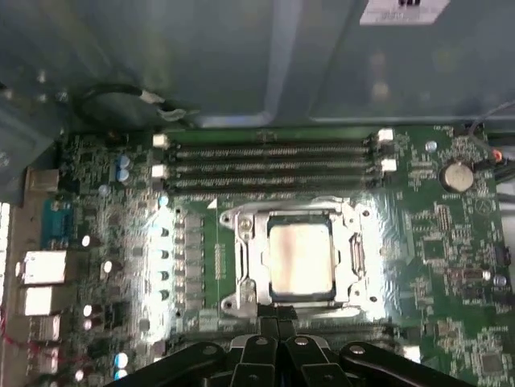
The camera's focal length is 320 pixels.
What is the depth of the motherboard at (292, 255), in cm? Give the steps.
True size ≈ 30.5 cm
Edge pixels: (24, 256), (509, 255)
Size in the image = √((509 − 24)² + (256 − 255)²) = 485 px
Depth = focal length × true size ÷ size in the image = 320 × 30.5 ÷ 485 = 20.1 cm
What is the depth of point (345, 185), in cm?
22.0
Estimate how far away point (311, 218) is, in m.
0.21
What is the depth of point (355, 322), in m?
0.21
